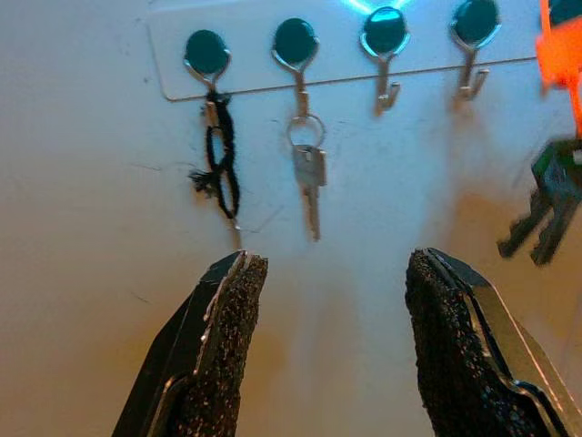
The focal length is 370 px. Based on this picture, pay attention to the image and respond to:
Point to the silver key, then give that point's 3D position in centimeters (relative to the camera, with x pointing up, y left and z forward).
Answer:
[311,183], at (1.6, -0.8, 17.7)

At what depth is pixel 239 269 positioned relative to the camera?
0.096m

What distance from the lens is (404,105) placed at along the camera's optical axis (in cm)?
16.6

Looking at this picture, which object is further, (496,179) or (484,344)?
(496,179)

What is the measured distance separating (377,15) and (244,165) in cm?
8.5

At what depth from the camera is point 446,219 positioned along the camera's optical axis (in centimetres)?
17.6

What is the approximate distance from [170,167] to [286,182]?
0.178ft

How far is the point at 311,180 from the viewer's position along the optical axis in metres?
0.176

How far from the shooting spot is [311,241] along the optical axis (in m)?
0.181

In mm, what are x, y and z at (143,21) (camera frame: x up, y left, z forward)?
(81, 62, 152)

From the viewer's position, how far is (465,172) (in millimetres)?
172

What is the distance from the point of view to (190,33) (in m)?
0.155

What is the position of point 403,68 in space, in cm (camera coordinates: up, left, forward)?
(6.5, -4.8, 16.1)

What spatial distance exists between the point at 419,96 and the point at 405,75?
12mm

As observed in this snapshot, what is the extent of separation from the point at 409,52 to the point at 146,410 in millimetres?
160

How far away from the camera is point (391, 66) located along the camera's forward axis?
0.527ft

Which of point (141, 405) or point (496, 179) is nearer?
point (141, 405)

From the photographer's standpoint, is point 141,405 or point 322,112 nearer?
point 141,405

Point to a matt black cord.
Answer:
(220,158)

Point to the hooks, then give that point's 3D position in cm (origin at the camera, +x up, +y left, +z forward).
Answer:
(384,80), at (6.1, -4.0, 16.3)
